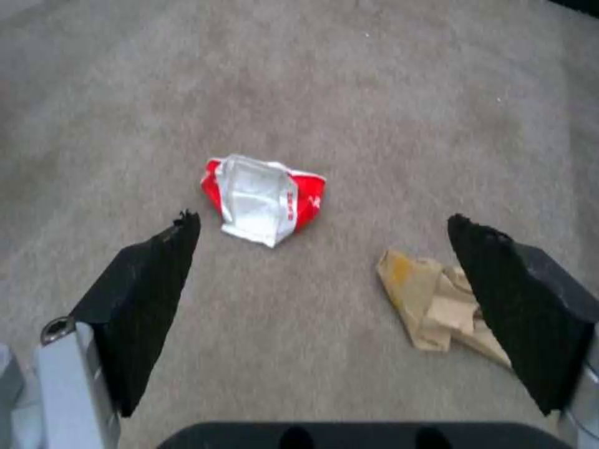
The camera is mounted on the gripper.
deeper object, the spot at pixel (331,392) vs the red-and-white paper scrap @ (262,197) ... The red-and-white paper scrap @ (262,197)
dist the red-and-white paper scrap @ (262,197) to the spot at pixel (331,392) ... 7 inches
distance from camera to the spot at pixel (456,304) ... 12 inches
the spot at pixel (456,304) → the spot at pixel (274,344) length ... 7 inches
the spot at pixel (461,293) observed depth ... 12 inches
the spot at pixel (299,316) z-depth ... 13 inches
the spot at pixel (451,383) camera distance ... 12 inches
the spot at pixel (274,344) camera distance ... 12 inches
